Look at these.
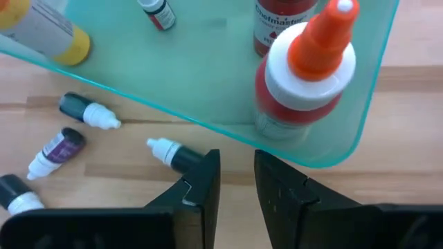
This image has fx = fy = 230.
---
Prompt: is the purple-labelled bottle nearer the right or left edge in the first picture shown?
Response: Left.

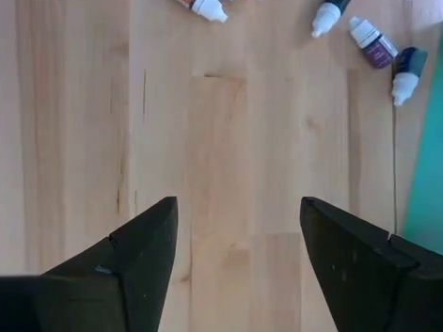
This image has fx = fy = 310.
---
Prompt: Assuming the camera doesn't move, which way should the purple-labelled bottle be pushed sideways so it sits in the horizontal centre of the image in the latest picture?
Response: Left.

